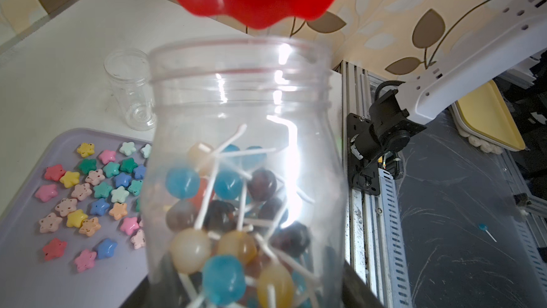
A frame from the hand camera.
Tell me the along-axis distance from the gripper's tips to the jar at [125, 64].
1. 261 mm
2. 424 mm
3. 161 mm
1.

How far apart sideways are the gripper tips and the lilac tray at [19, 291], and in what direction?
1. 276 mm left
2. 276 mm right
1.

Would a 50 mm advance of the TCP along its approach vector fall short of the lilac tray at [19, 291]?
1. No
2. Yes
2.

So is the jar at [125, 64] left of the fingers, or right of them?
1. left
2. right
1.

Please tell me how far I should go up or down in the gripper's frame to center on the lilac tray at [19, 291].
1. 167 mm up
2. 167 mm down
2.

